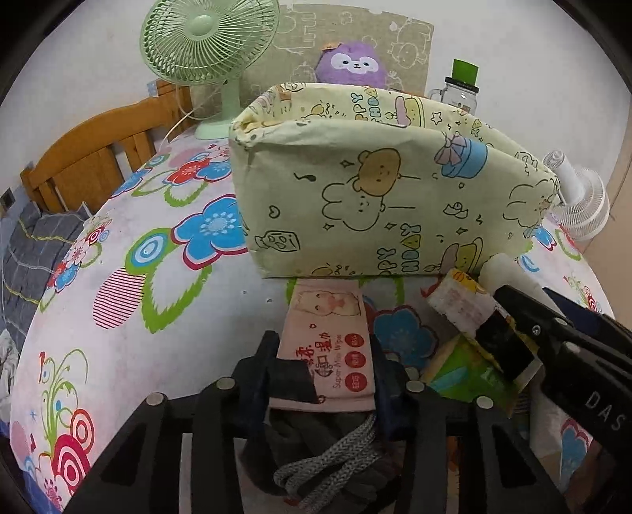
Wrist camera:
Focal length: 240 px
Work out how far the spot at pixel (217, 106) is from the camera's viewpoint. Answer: 430 millimeters.
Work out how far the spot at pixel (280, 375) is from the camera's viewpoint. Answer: 86 millimeters.
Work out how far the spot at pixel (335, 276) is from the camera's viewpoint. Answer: 152 millimeters.
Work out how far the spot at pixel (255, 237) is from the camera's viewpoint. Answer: 122 millimeters.
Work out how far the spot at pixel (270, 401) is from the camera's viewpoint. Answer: 78 millimeters.
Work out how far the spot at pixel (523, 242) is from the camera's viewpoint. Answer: 128 millimeters.
